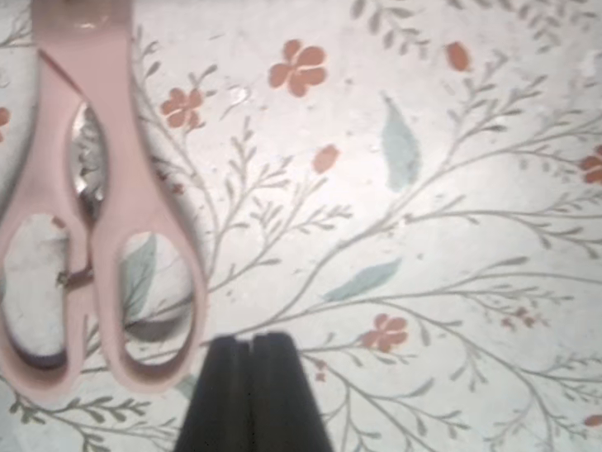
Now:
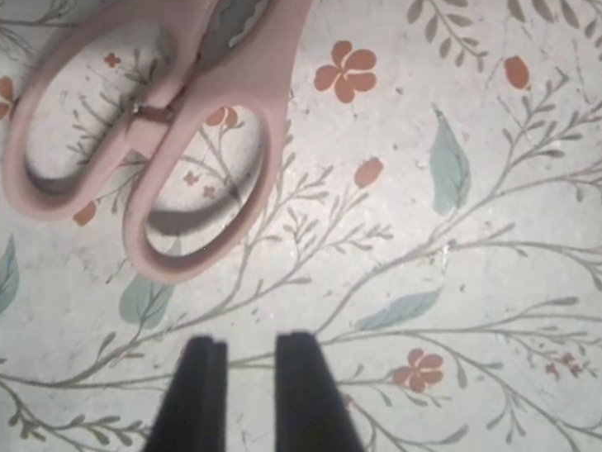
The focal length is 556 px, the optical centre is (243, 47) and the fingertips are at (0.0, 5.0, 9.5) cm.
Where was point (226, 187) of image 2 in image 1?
[194, 183]
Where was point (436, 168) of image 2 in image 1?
[388, 151]
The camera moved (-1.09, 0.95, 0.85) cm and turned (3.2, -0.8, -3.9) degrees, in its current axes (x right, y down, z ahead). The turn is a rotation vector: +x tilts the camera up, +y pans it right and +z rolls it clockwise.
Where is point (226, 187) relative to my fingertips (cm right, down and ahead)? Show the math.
Match in image 1: (194, 183)
Lens distortion: small
Corrected for the turn = (194, 183) rotated by (-3.2, 0.8, 3.9) degrees = (191, 213)
Disparity in x = 191 - 226 = -35 px
Pixels from centre = 191 - 243 = -52 px
Depth = (focal length * move right - pixels from centre * move ahead) / disparity = (556 * (-1.09) - (-52) * 0.85) / (-35) = (-606.04 - (-44.2)) / (-35) = -561.84 / (-35) = 16.1 cm
Right of the camera: about -0.5 cm
Down from the camera: about 3.8 cm
From the fingertips = (right, down, depth) - fingertips = (-0.5, 3.8, 16.1) - (0.0, 5.0, 9.5) = (-0.5, -1.2, 6.6) cm
Between the fingers? no
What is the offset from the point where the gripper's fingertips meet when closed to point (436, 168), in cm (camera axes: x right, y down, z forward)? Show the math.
Match in image 1: (388, 151)
Lens distortion: small
Corrected for the turn = (388, 151) rotated by (-3.2, 0.8, 3.9) degrees = (390, 194)
Disparity in x = 390 - 436 = -46 px
Pixels from centre = 390 - 243 = 147 px
Depth = (focal length * move right - pixels from centre * move ahead) / disparity = (556 * (-1.09) - 147 * 0.85) / (-46) = (-606.04 - 124.95) / (-46) = -730.99 / (-46) = 15.9 cm
Right of the camera: about 5.5 cm
Down from the camera: about 3.3 cm
From the fingertips = (right, down, depth) - fingertips = (5.5, 3.3, 15.9) - (0.0, 5.0, 9.5) = (5.5, -1.7, 6.4) cm
Between the fingers? no
